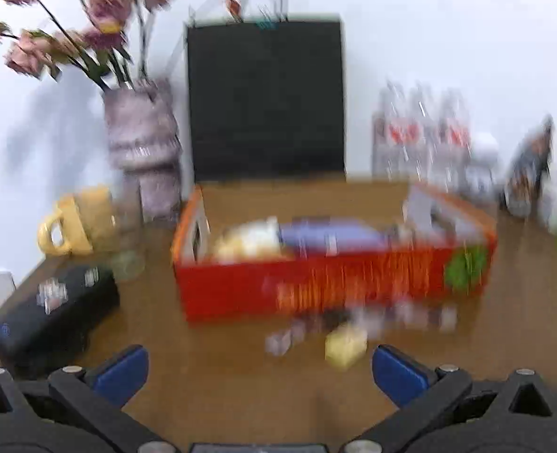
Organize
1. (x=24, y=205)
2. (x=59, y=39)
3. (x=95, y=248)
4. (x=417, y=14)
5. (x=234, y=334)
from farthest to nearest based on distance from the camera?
1. (x=24, y=205)
2. (x=417, y=14)
3. (x=59, y=39)
4. (x=95, y=248)
5. (x=234, y=334)

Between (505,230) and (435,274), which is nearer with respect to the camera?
(435,274)

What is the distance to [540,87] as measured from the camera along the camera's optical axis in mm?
619

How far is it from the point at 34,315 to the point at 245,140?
40.9cm

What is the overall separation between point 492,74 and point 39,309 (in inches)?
34.62

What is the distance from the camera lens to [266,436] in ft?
0.679

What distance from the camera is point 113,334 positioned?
30.6cm

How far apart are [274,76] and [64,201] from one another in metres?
0.384

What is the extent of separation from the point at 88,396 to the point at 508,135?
87.3 centimetres

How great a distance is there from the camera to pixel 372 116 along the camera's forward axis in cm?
66.5

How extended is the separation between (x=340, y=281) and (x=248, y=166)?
12.64 inches

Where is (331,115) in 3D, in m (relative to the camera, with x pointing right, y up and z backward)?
(0.087, 0.181, -0.551)

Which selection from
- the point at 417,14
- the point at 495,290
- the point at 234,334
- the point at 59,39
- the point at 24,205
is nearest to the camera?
the point at 234,334

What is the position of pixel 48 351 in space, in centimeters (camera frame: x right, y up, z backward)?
(-20.2, -10.5, -24.9)

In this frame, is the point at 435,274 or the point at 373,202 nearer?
the point at 435,274

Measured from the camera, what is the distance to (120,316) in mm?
335

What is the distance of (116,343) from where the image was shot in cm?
29.5

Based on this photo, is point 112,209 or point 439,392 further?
point 112,209

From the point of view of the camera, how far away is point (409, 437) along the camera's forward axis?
59 mm

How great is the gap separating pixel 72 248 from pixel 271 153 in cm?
34.8

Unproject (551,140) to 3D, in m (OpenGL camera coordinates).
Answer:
(0.523, 0.180, -0.514)

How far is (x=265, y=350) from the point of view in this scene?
0.287 m

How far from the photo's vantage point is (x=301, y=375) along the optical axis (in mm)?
260
